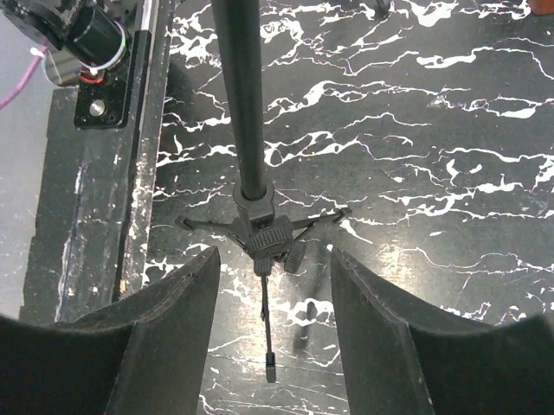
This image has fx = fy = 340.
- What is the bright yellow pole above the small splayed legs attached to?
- The pole is black, not yellow; it's attached to the hub of the legs.
- Which is the closer of the two, pixel (376, 155) or the tripod hub at (264, 233)?
- The tripod hub at (264, 233), it seems.
- Please compute the straight-line distance between the tripod hub at (264, 233) and pixel (396, 310). (Unit: inches)
- Around 3.1 inches.
- how far away is pixel (510, 277) from the camera in this shot
(Unit: inches)
- Approximately 11.3 inches.
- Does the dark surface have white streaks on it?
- Yes, it does.
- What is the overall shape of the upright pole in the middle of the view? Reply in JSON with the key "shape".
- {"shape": "cylinder"}
